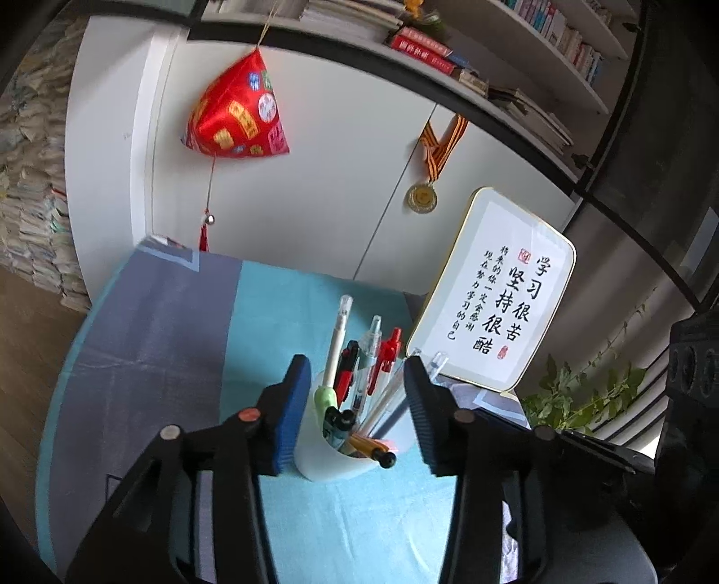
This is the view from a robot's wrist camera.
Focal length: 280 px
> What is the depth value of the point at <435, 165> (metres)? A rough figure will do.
0.49
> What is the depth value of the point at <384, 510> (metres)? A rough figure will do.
0.19
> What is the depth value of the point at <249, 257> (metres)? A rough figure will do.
0.59
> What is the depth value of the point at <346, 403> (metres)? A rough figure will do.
0.18
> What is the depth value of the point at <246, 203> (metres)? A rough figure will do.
0.50
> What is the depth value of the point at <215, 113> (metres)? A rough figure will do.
0.26
